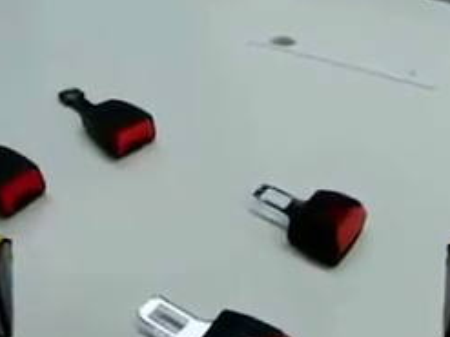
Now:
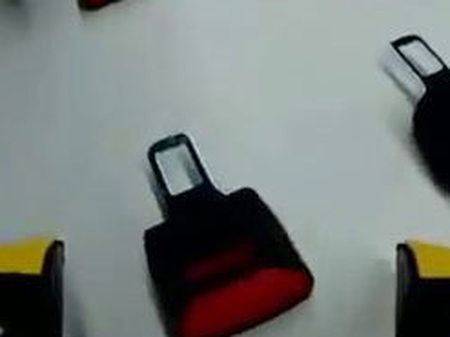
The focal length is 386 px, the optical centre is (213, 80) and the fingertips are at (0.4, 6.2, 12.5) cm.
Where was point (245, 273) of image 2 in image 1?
out of view
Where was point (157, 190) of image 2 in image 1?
out of view
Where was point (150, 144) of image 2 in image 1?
[136, 310]
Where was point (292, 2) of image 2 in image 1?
[163, 181]
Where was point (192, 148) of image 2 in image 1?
[167, 300]
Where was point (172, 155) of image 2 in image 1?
[156, 311]
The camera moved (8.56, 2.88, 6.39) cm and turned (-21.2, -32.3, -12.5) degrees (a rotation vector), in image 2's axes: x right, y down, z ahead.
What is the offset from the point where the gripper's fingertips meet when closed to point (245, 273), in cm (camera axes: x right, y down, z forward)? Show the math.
In image 1: out of view, so can't triangulate
Depth ≈ 10.7 cm
Right of the camera ≈ 1.0 cm
Down from the camera ≈ 5.9 cm
From the fingertips = (right, down, depth) - fingertips = (1.0, 5.9, 10.7) - (0.4, 6.2, 12.5) = (0.6, -0.3, -1.8) cm
Would closing now pinch that exact spot? yes
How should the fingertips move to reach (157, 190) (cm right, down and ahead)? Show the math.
In image 1: out of view, so can't triangulate
Depth ≈ 16.5 cm
Right of the camera ≈ -2.5 cm
Down from the camera ≈ 4.9 cm
From the fingertips = (right, down, depth) - fingertips = (-2.5, 4.9, 16.5) - (0.4, 6.2, 12.5) = (-2.9, -1.3, 4.0) cm
Would closing now pinch that exact spot? no
